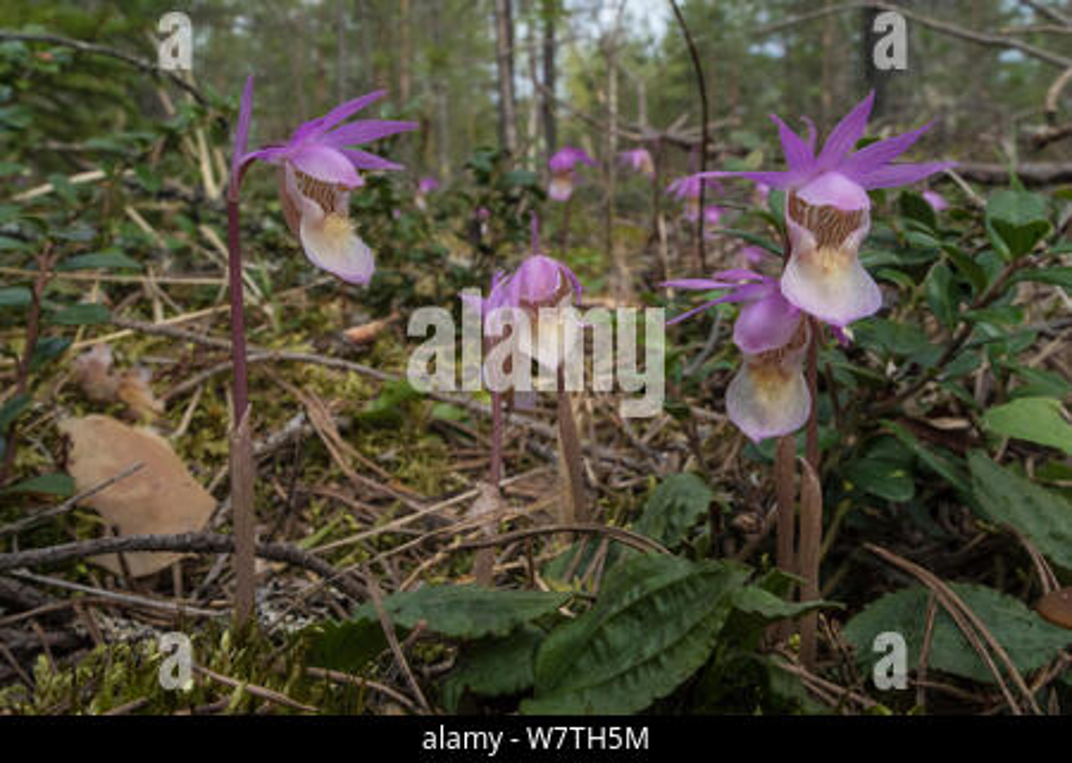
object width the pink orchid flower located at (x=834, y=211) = 4.4 centimeters
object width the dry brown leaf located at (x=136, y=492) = 3.4 centimeters
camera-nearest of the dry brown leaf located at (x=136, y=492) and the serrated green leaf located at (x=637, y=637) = the serrated green leaf
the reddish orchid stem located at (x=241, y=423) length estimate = 8.2 centimeters
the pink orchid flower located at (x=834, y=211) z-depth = 17.9 centimeters
